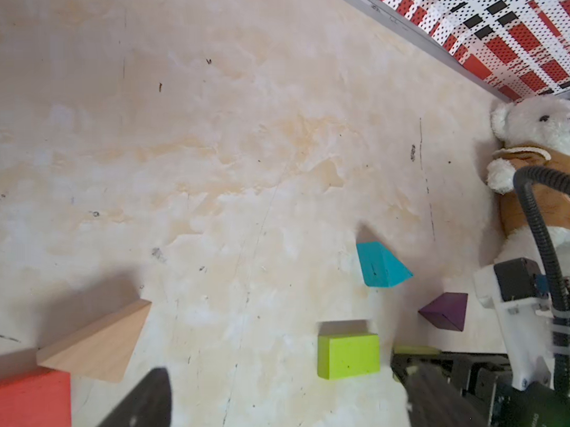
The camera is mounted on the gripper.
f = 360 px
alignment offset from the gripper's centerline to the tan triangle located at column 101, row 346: 0.10 m left, then 0.06 m down
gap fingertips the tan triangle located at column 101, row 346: 0.14 m
